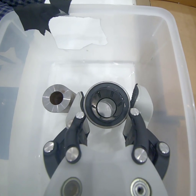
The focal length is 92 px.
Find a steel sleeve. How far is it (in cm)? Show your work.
Location: (56, 98)
Endpoints: (51, 112), (63, 85)
Apparent span = √((63 − 51)² + (112 − 85)²) = 30 px
Physical span ≈ 3.8 cm
Distance = focal length × physical span / apparent span = 92 × 3.8 / 30 = 11.7 cm
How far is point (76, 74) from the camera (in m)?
0.18
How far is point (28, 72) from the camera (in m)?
0.14
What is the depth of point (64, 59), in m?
0.18
